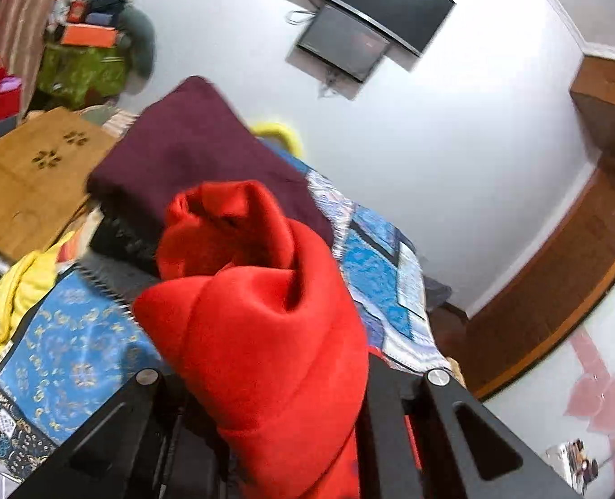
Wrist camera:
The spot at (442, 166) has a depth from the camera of 1.47 m.
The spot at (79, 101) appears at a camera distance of 0.82 m.
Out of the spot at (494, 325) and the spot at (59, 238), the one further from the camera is the spot at (494, 325).
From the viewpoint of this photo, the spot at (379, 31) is 1.01 m away.
